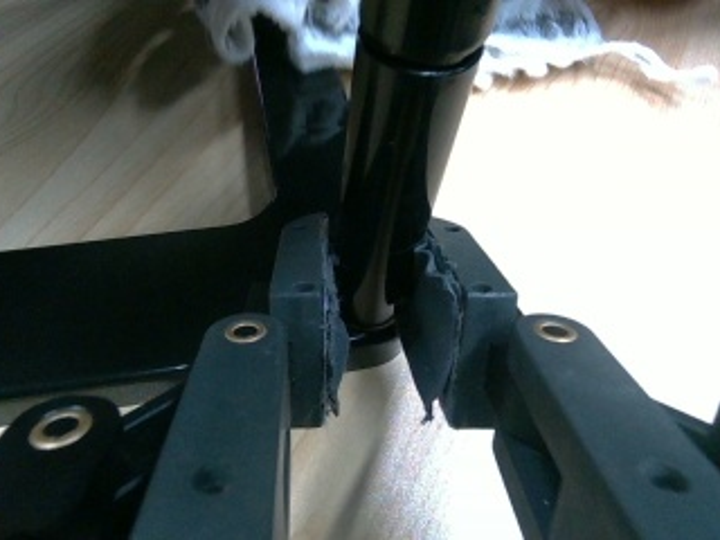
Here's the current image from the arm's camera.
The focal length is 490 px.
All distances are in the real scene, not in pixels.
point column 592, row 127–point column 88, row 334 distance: 17.1 cm
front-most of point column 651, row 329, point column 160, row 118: point column 651, row 329
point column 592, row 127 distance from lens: 17.6 cm
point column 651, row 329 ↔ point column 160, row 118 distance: 16.0 cm
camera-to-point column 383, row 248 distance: 8.8 cm
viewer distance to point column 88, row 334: 10.2 cm
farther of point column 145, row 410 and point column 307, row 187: point column 307, row 187
